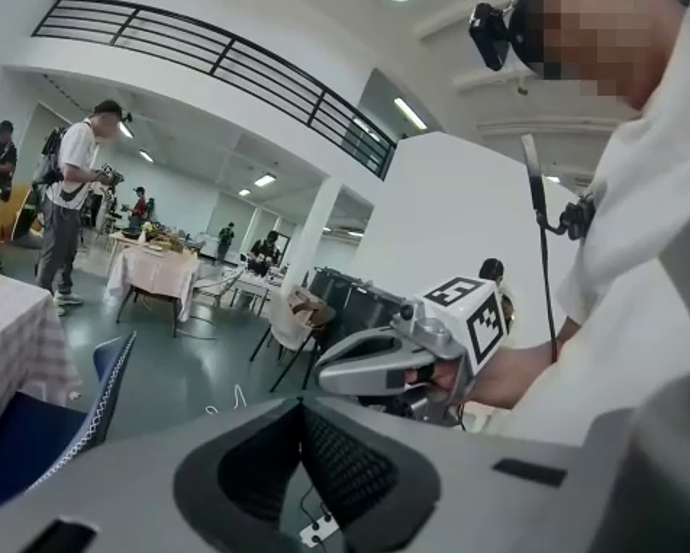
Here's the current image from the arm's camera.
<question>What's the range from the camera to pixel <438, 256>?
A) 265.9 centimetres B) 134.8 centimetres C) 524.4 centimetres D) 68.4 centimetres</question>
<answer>A</answer>
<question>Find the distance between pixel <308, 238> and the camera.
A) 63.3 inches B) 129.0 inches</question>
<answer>B</answer>
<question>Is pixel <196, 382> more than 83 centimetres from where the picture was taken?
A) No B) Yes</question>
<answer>B</answer>
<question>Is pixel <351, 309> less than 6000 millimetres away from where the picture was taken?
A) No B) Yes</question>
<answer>B</answer>
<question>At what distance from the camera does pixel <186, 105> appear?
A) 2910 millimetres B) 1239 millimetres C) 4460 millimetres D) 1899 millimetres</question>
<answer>D</answer>
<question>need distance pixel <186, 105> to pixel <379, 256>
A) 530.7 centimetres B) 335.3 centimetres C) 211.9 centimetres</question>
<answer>B</answer>
